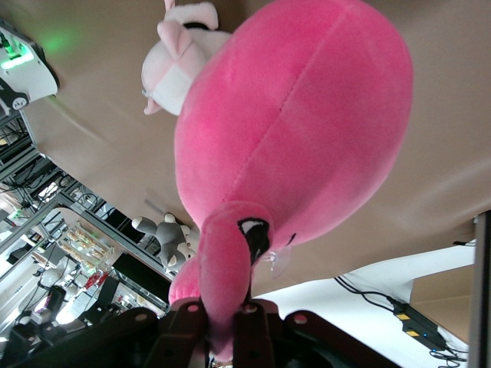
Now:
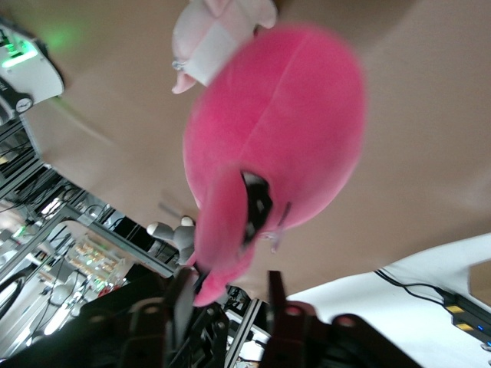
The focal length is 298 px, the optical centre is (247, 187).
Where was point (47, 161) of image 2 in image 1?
[42, 151]
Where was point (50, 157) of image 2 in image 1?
[45, 148]
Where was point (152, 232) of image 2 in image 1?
[136, 226]
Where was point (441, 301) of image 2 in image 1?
[393, 309]
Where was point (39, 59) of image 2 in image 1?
[36, 62]
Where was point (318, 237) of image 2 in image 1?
hidden
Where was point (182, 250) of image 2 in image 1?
[163, 244]
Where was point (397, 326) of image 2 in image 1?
[358, 329]
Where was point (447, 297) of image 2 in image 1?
[397, 306]
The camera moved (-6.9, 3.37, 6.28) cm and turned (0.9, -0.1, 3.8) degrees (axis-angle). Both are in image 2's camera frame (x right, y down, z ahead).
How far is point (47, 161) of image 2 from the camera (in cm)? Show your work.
Match in image 1: (42, 151)
Lens distortion: small
Without the rotation = (42, 151) rotated by (-0.9, 0.1, -3.8) degrees = (41, 169)
Parallax in y = 169 − 161 = 8 px, too small to triangulate
Depth ≈ 138.7 cm
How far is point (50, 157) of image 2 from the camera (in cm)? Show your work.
Match in image 1: (45, 148)
Lens distortion: small
Without the rotation = (45, 148) rotated by (-0.9, 0.1, -3.8) degrees = (44, 166)
Parallax in y = 166 − 157 = 9 px, too small to triangulate
Depth ≈ 133.3 cm
